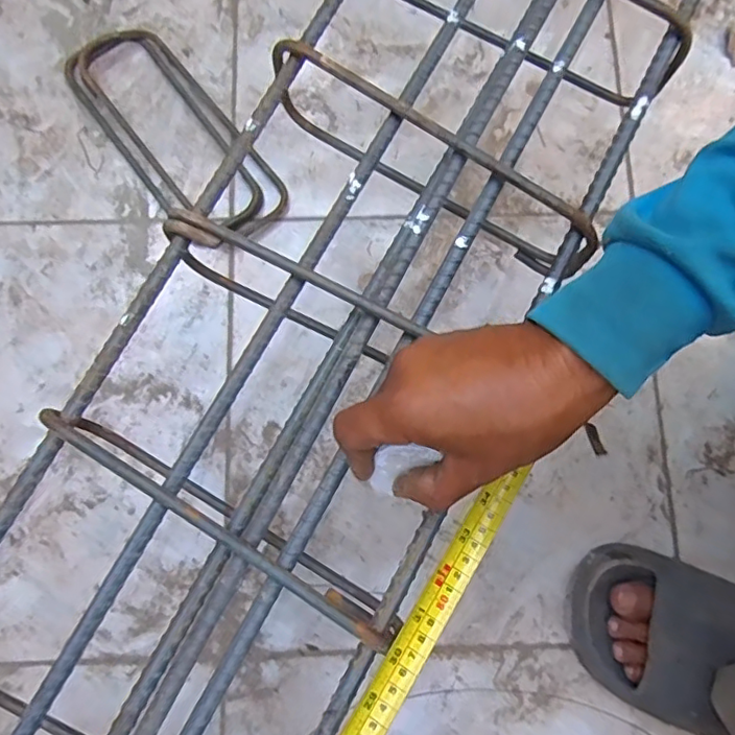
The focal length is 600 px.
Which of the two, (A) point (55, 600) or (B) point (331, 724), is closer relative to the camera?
(B) point (331, 724)

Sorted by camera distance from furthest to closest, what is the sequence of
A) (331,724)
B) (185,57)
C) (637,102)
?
(185,57), (637,102), (331,724)

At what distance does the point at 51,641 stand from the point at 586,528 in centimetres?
47.8

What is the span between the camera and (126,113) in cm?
61.5

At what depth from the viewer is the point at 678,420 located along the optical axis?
1.832 feet

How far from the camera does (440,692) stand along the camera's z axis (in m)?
0.507

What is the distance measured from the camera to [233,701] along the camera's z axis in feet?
1.655

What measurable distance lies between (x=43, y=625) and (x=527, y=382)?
1.582 feet

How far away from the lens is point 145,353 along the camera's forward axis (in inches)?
22.17

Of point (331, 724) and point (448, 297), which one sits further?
point (448, 297)

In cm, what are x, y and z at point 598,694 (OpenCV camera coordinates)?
(19.8, 28.0, 51.0)

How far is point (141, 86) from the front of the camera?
62.0cm

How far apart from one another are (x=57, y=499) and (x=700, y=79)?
0.761 meters

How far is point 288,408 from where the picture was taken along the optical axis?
0.553 m

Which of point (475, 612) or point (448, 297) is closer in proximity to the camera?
point (475, 612)

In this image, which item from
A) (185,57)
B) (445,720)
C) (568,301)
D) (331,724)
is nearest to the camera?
(568,301)

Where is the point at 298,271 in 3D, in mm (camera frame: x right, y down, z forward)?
(-42, -58, 362)

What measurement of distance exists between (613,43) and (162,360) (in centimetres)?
57.0

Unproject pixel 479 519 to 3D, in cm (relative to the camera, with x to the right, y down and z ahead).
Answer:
(6.7, 9.1, 35.7)

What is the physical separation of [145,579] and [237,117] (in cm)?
45.7

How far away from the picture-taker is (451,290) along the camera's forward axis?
577 millimetres

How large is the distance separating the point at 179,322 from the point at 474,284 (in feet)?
0.944

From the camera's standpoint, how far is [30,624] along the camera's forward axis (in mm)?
515
